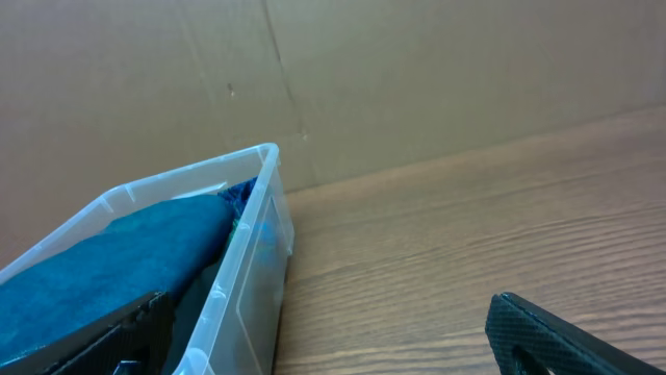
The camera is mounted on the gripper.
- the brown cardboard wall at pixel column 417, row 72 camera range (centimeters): 56
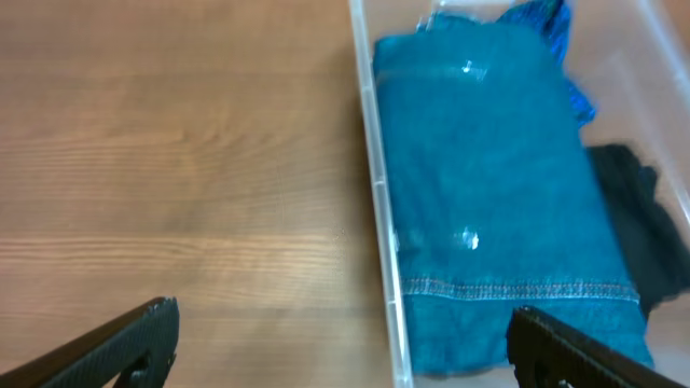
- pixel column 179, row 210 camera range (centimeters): 37
